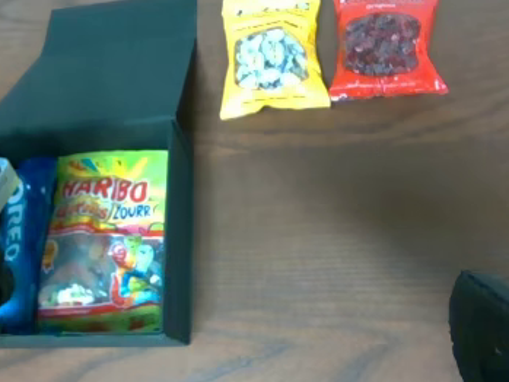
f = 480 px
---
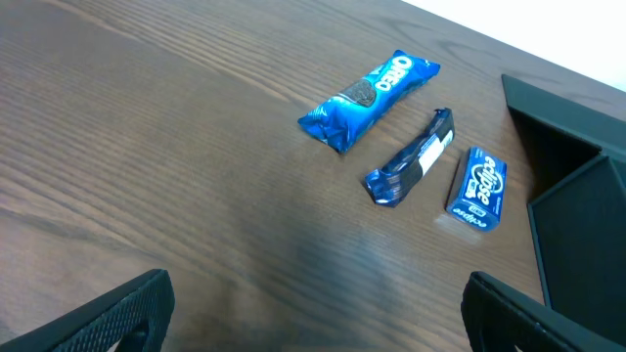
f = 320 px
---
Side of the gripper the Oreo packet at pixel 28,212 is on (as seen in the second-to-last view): left
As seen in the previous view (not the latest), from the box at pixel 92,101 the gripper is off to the right.
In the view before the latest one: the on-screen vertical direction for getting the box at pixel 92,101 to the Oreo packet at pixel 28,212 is down
